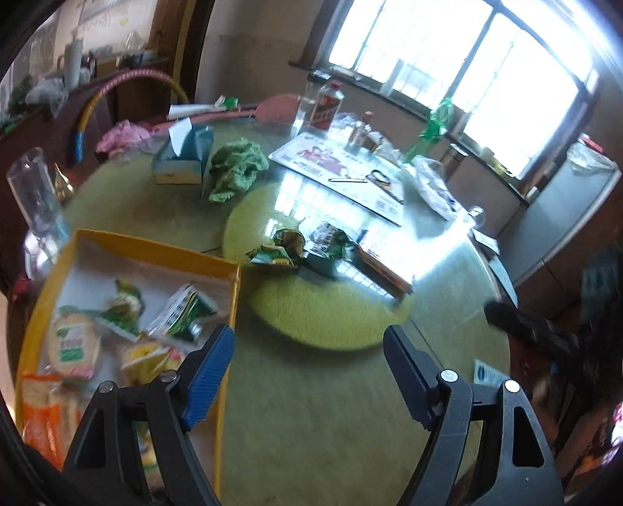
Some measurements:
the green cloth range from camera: 347 millimeters
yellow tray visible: YES
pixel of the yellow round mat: 312,308
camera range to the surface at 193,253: 233 millimeters
